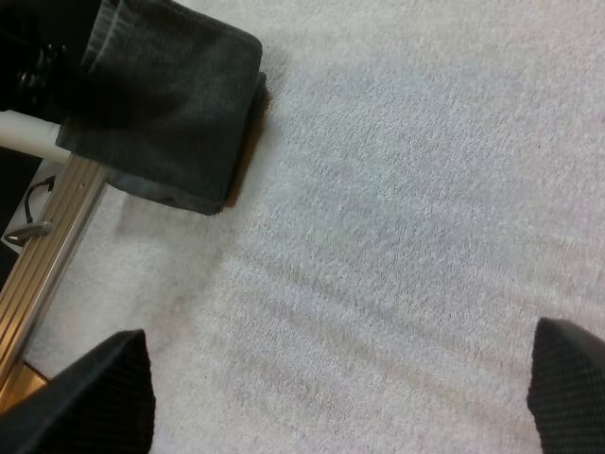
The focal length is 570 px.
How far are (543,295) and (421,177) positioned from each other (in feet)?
0.417

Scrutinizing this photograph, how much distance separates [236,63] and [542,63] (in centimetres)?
25.4

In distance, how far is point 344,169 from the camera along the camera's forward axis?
1.563 feet

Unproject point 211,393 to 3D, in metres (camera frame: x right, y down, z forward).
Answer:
(-0.079, 0.127, 0.465)

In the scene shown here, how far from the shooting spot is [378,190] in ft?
1.476

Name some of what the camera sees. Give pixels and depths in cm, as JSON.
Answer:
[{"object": "folded towel", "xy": [169, 95], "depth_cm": 48.4}, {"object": "metal rail", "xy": [43, 265], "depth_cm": 63.7}]

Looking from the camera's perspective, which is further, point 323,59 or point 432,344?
point 323,59

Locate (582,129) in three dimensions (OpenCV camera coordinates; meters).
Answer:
(0.179, -0.070, 0.380)

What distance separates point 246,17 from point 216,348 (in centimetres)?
36.5

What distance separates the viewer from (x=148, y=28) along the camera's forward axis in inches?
18.30

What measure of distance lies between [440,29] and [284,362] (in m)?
0.297

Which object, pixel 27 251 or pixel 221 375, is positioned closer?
pixel 221 375

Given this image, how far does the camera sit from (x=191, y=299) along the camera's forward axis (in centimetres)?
51.7

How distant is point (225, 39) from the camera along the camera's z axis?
505 millimetres

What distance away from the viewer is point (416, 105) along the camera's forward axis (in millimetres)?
461

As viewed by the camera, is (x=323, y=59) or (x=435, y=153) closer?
(x=435, y=153)

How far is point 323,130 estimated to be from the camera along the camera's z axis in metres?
0.506

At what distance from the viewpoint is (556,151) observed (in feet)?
1.260
